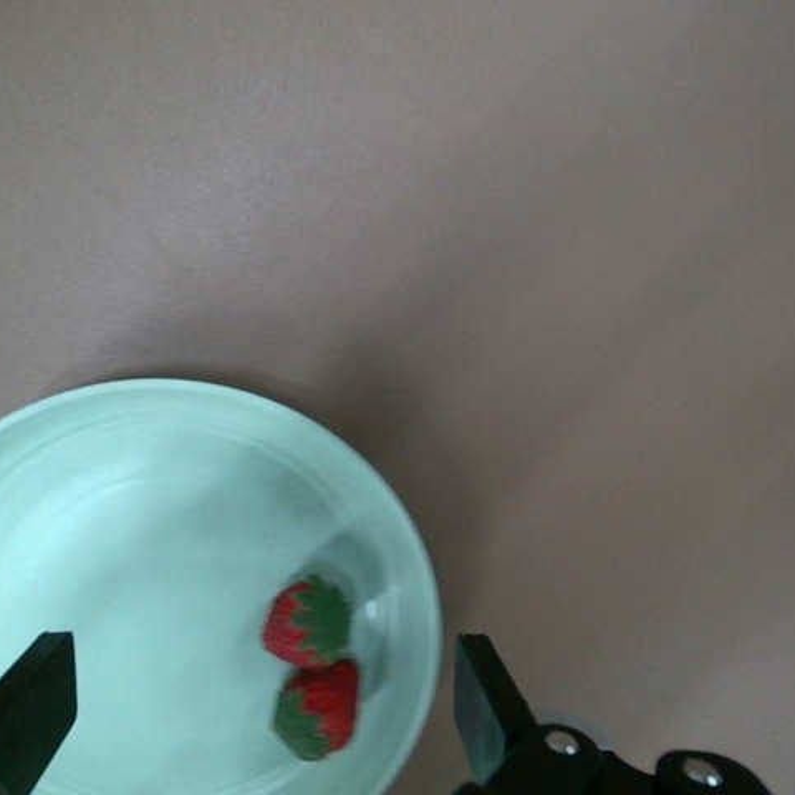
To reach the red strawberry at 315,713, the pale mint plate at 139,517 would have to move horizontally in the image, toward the right.
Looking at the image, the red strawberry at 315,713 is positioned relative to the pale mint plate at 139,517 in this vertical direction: down.
